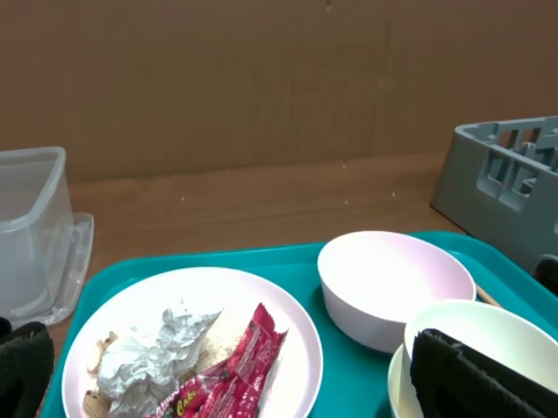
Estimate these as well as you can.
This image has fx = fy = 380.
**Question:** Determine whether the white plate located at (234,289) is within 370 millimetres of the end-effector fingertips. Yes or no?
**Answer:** yes

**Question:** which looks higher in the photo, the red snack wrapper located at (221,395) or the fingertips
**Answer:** the fingertips

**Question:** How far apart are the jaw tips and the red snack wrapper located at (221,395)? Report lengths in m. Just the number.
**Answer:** 0.150

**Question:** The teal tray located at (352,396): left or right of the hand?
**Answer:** right

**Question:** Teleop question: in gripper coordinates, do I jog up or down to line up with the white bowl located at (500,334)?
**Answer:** down

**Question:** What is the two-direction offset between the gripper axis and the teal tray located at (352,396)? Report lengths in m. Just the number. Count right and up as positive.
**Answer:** [0.084, -0.161]

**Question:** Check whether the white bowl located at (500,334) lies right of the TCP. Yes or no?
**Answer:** yes

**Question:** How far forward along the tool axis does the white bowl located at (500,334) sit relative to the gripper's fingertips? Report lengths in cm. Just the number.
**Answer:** 8.3

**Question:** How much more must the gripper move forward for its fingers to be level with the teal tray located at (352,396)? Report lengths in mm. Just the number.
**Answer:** 108

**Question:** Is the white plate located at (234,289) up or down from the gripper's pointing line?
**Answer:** down

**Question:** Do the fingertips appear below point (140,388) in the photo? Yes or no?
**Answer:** no

